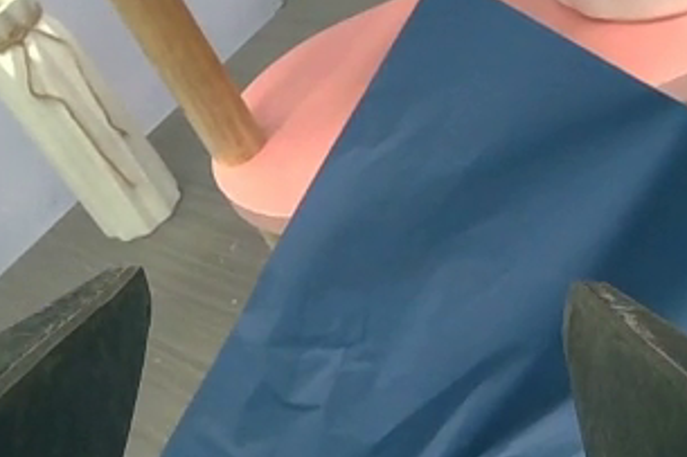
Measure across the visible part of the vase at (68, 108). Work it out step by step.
True span ≈ 7.5 cm
Endpoints: (30, 138), (102, 84)
Apparent span = sqrt((102 - 30)^2 + (138 - 84)^2) = 90 px
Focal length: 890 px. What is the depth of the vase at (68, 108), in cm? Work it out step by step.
Depth = focal length * true span / apparent span = 890 * 7.5 / 90 = 74.2 cm
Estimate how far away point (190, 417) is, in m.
0.456
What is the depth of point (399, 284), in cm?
41.5
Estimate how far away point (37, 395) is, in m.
0.101
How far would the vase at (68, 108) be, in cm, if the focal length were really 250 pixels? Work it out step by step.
Depth = focal length * true span / apparent span = 250 * 7.5 / 90 = 20.8 cm
